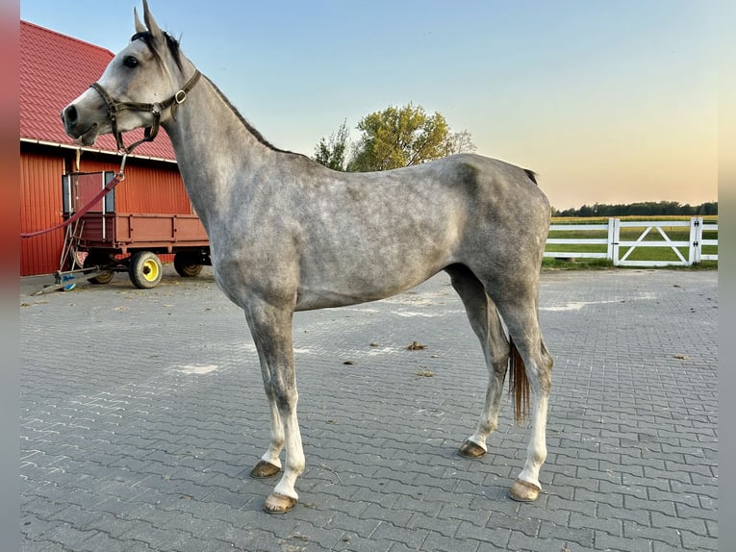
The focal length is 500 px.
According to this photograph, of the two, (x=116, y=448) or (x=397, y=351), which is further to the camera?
(x=397, y=351)

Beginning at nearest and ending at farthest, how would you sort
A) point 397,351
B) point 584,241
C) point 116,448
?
point 116,448 → point 397,351 → point 584,241

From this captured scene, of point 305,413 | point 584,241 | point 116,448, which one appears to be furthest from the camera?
point 584,241

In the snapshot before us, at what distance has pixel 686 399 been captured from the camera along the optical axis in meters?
4.38

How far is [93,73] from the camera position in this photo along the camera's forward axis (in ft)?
54.8

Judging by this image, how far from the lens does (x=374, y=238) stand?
2865mm

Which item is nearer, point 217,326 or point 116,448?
point 116,448

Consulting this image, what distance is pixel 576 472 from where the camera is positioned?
3053 millimetres

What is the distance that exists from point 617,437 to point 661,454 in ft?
1.10

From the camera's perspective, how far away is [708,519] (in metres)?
2.50

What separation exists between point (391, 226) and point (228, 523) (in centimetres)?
180

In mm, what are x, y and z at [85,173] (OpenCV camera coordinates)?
(-6509, -2358, 11522)

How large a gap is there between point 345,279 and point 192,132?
1201mm

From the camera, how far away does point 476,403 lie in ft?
14.3

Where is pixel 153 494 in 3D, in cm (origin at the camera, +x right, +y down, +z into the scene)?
(-123, 125, 286)

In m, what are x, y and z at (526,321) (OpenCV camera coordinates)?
(0.94, 0.27, 2.98)

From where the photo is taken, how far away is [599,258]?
18039mm

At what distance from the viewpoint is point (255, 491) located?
114 inches

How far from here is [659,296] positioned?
1082 centimetres

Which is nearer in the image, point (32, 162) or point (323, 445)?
point (323, 445)

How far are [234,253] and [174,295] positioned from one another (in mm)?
9179

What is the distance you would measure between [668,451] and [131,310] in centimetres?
874

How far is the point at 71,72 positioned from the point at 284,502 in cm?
1768
